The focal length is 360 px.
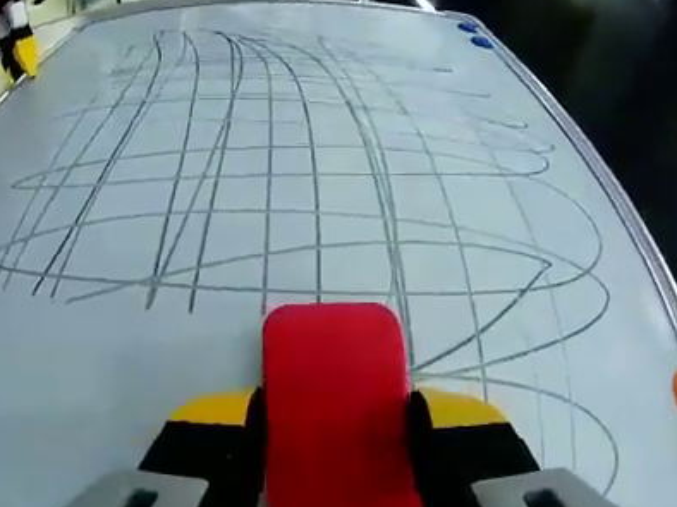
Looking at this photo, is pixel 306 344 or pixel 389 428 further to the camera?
pixel 306 344

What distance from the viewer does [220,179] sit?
0.624ft

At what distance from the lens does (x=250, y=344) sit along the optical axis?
0.14 metres

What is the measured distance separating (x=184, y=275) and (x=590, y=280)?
213 mm

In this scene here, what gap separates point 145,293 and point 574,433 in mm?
204

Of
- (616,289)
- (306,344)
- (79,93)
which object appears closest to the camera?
(306,344)

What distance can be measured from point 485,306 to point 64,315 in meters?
0.20

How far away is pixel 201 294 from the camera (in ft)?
0.49

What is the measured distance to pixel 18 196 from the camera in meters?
0.17

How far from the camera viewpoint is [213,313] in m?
0.14

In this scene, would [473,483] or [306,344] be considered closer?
[473,483]

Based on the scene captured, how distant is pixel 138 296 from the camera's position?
144mm

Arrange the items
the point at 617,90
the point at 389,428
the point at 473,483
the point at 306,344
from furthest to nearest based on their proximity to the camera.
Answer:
1. the point at 617,90
2. the point at 306,344
3. the point at 389,428
4. the point at 473,483

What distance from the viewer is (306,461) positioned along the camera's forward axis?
9.8 centimetres

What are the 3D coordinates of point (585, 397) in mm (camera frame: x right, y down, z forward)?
(116, 70, 133)

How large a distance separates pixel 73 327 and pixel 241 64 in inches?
9.78

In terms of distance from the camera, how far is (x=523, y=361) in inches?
5.61

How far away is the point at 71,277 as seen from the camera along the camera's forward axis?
144 mm

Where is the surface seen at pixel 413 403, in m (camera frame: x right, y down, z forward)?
(0.024, 0.048, 0.107)

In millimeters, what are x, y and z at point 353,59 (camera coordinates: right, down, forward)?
(14, -174, 293)

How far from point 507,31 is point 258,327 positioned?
3.04 m

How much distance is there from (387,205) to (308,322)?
0.263ft

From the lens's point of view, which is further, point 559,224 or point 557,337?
point 559,224
